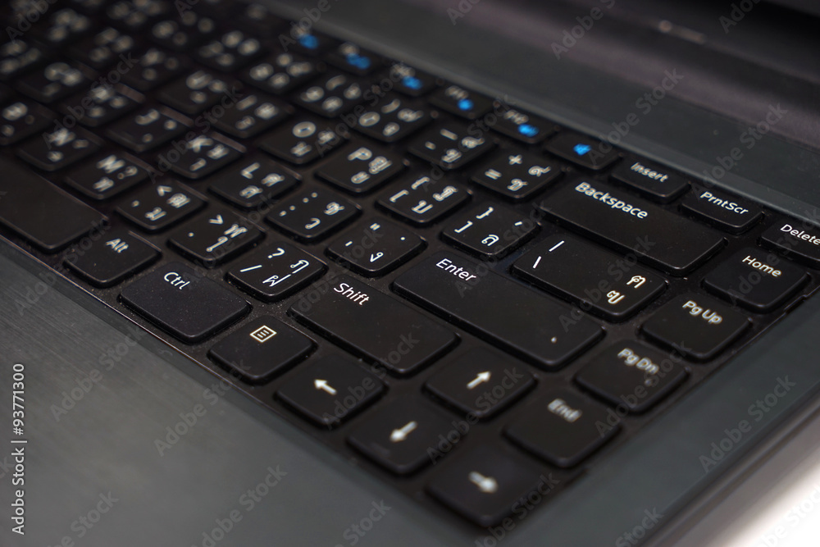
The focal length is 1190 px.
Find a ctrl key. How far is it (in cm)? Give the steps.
Position in the image: (184, 302)
Edge pixels: (125, 289), (243, 315)
Size in the image = √((243 - 125)² + (315 - 289)²) = 121 px
True size ≈ 2.1 cm
Distance from the camera = focal length × true size / size in the image = 1190 × 2.1 / 121 = 20.7 cm
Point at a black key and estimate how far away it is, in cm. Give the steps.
Position in the image: (499, 309)
Edge pixels: (406, 271), (589, 345)
Size in the image = √((589 - 406)² + (345 - 271)²) = 197 px
True size ≈ 3.3 cm
Distance from the camera = focal length × true size / size in the image = 1190 × 3.3 / 197 = 19.9 cm
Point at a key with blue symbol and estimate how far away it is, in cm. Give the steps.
Position in the image: (583, 150)
Edge pixels: (548, 142), (617, 158)
Size in the image = √((617 - 548)² + (158 - 142)²) = 71 px
True size ≈ 1.4 cm
Distance from the camera = focal length × true size / size in the image = 1190 × 1.4 / 71 = 23.5 cm
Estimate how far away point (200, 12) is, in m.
0.299
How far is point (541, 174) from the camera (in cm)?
22.8
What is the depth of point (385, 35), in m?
0.280
